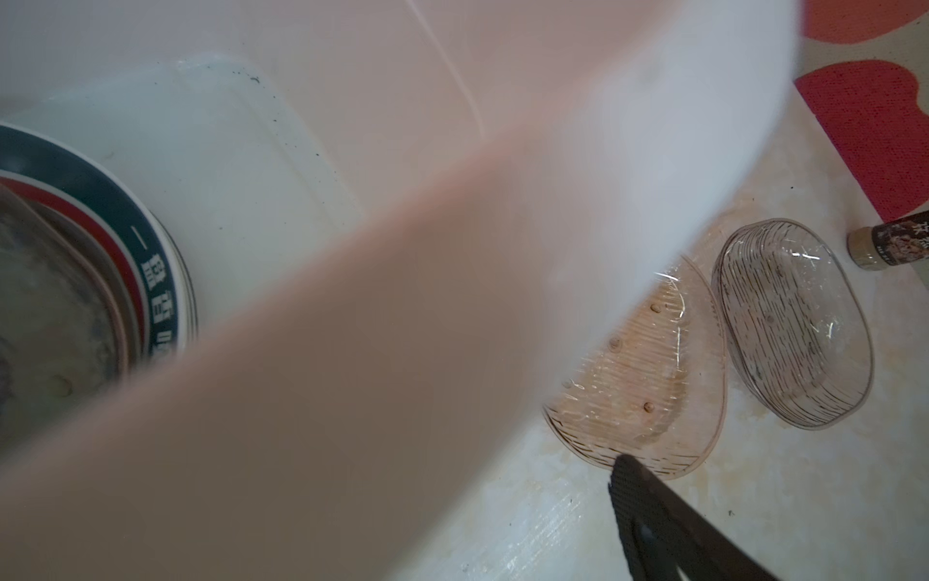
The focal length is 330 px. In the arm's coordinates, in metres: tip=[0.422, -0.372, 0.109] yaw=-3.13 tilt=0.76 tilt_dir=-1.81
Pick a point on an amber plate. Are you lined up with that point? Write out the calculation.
Amber plate: pixel (640, 402)
Where the gripper would land if lowered vertically: (416, 427)
Offset right in the picture ~ 0.151 m
Offset up in the picture ~ 0.009 m
Picture right, in the arm's axes = (cos(yaw), sin(yaw)) = (cos(-3.13), sin(-3.13)) = (-1.000, -0.012)
Picture up, in the arm's axes = (-sin(yaw), cos(yaw)) = (0.012, -1.000)
Move = offset right * picture right + offset up * picture up = 0.151 * (-1.000, -0.012) + 0.009 * (0.012, -1.000) = (-0.151, -0.011) m
Goal = tip + move = (0.422, -0.372) + (-0.151, -0.011) = (0.271, -0.383) m
Length of the move = sqrt((-0.151)**2 + (-0.011)**2) = 0.151 m
Lined up (within 0.02 m)? 0.151 >= 0.02, so no
